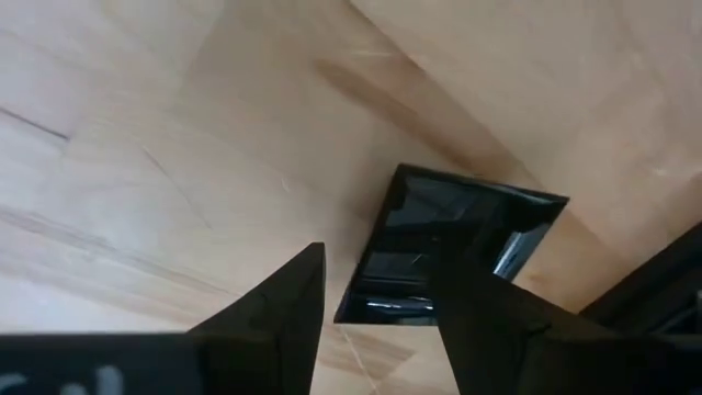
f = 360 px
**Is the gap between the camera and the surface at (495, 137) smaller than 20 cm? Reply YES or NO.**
YES

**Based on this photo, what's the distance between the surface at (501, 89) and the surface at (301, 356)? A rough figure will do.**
Looks like 8 cm.

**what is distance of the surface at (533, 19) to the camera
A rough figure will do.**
It's about 8 cm away.

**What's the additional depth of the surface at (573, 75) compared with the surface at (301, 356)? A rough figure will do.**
Something like 3 cm.

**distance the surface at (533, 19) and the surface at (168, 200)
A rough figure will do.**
approx 10 cm

